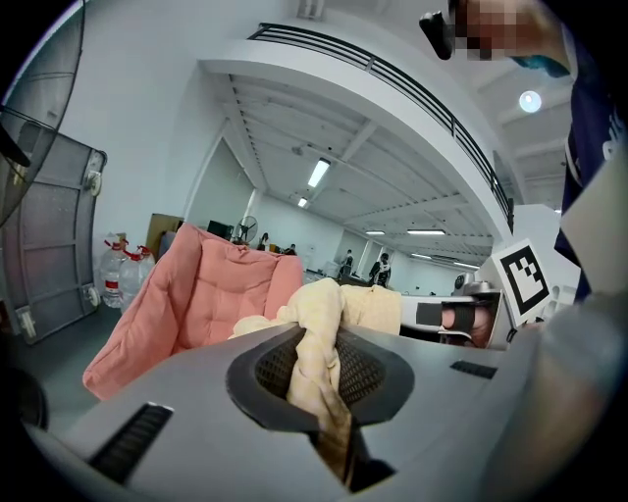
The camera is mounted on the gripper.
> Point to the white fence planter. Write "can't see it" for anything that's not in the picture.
can't see it
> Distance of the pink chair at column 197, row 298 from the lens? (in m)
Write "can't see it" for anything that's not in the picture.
0.54 m.
